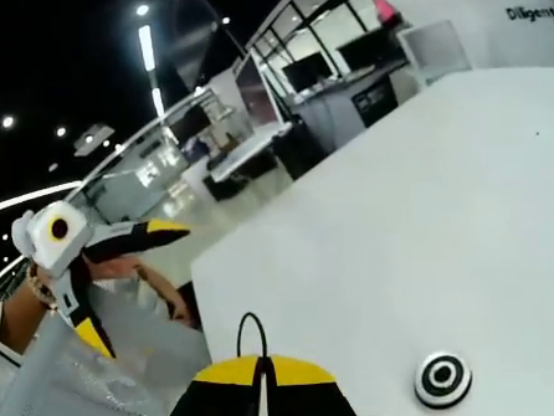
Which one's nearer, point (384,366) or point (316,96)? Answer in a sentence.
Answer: It looks like point (384,366) is nearer.
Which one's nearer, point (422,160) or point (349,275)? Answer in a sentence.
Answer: It looks like point (349,275) is nearer.
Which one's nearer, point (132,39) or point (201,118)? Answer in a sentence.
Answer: It looks like point (132,39) is nearer.
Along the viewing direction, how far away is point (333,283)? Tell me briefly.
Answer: About 28.9 cm.
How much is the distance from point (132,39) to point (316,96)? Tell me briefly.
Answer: ~241.6 cm
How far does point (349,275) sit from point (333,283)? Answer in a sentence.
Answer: They're about 2.1 cm apart.
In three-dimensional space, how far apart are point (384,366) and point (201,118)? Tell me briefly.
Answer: Just about 365.3 cm.
